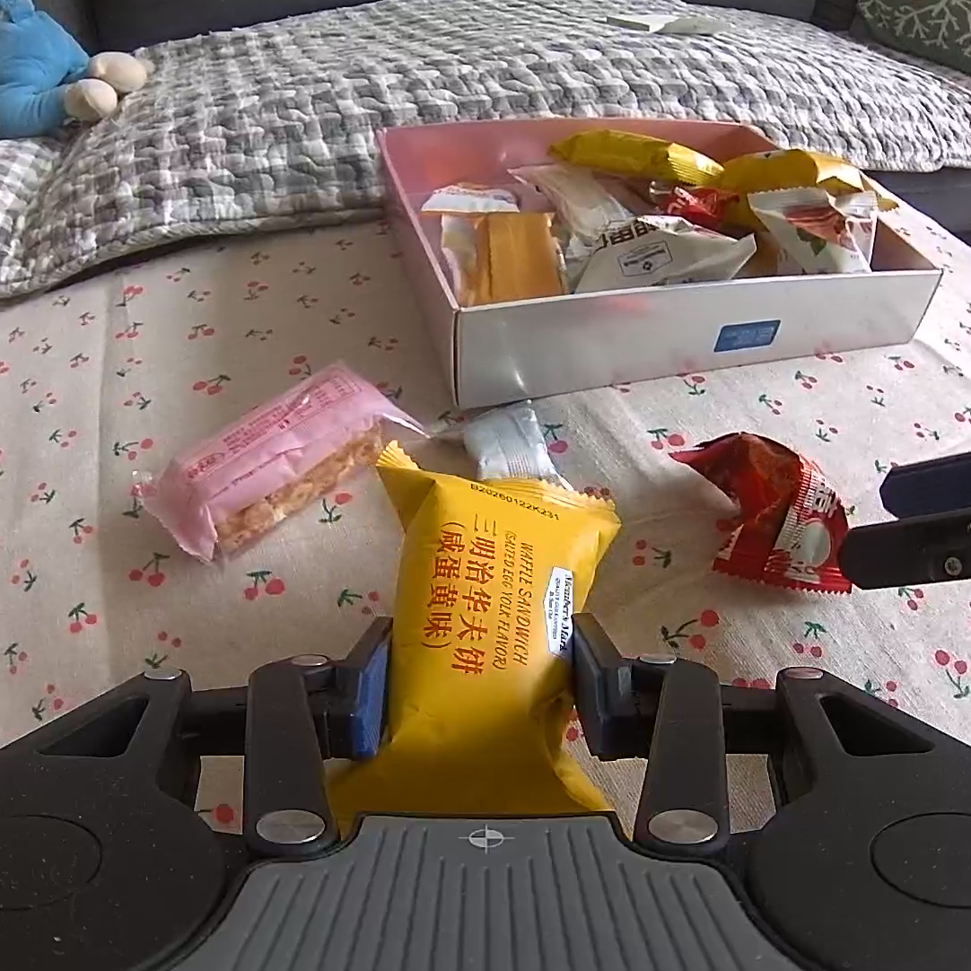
Is the pink bar packet at [225, 491] too wide to fit between the fingers when they open to 0.05 m?
Nope

Please say whether the yellow waffle sandwich packet at [499, 560] appears left or right of the pink bar packet at [225, 491] in the photo.
right

In the image, to move the yellow waffle sandwich packet at [499, 560] to the blue plush toy, is the direction down or up?
up

left or right: which way does the blue plush toy go to reach the yellow waffle sandwich packet at [499, 560]?
right

